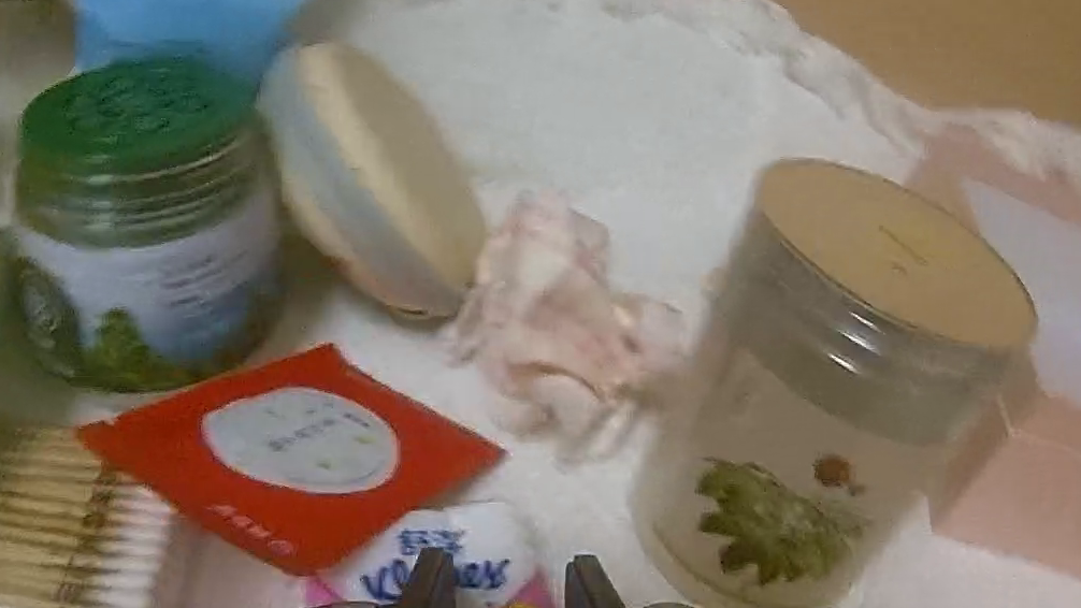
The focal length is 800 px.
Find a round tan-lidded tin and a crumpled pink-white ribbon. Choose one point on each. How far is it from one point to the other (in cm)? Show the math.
Round tan-lidded tin: pixel (377, 177), depth ≈ 21.6 cm
Crumpled pink-white ribbon: pixel (560, 328), depth ≈ 21.5 cm
Gap across the image ≈ 6.6 cm
Depth gap = 21.6 − 21.5 = 0.1 cm
Straight-line distance = √(gap across the image² + depth gap²) = √(6.6² + 0.1²) = 6.6 cm
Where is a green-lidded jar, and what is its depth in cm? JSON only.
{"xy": [146, 220], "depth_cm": 18.0}
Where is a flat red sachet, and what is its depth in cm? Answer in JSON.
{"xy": [291, 457], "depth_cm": 18.2}
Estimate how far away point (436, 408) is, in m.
0.242
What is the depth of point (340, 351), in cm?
25.2
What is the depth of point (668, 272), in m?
0.323
